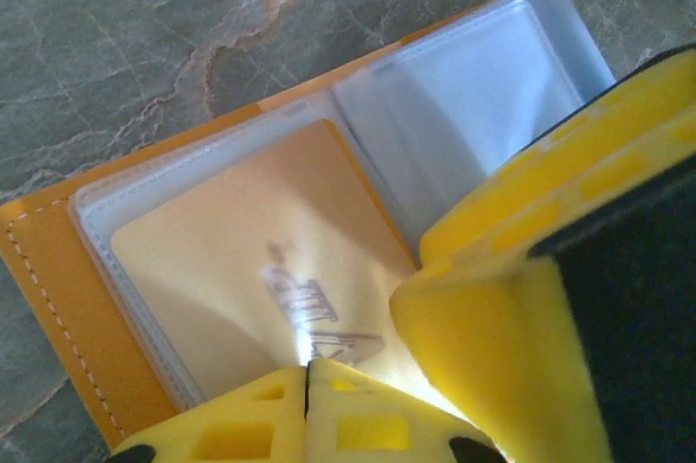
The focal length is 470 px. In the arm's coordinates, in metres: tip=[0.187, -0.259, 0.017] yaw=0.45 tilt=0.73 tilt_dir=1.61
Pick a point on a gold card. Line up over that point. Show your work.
Gold card: pixel (268, 269)
Going straight down, the gripper lands at: (301, 381)
Gap right in the picture ≈ -0.010 m
Gap up in the picture ≈ 0.024 m
Picture right, in the arm's axes = (cos(yaw), sin(yaw)) = (cos(0.45), sin(0.45)) = (0.900, 0.435)
Picture up, in the arm's axes = (-sin(yaw), cos(yaw)) = (-0.435, 0.900)
Move = gap right · picture right + gap up · picture up = -0.010 · (0.900, 0.435) + 0.024 · (-0.435, 0.900) = (-0.019, 0.017) m
Goal = tip + move = (0.187, -0.259) + (-0.019, 0.017) = (0.168, -0.242) m
Distance to move = √((-0.019)² + 0.017²) = 0.025 m
Lined up already (within 0.02 m)? 0.025 ≥ 0.02, so no
